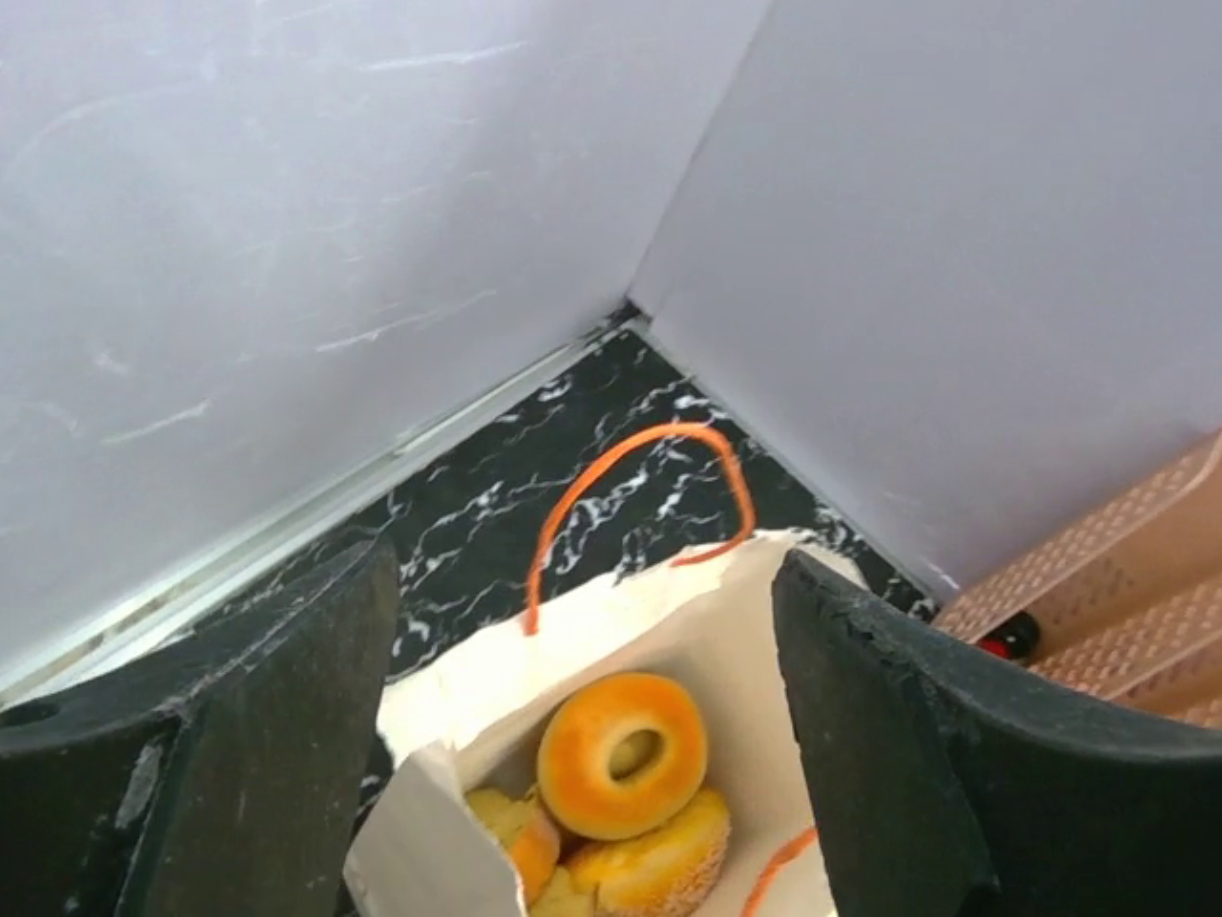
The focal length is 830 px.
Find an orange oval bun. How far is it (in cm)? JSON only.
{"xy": [604, 807], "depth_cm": 43.8}
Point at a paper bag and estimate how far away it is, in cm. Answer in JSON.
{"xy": [413, 864], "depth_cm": 34.4}
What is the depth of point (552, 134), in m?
0.509
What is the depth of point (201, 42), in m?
0.293
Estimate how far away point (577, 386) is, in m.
0.741
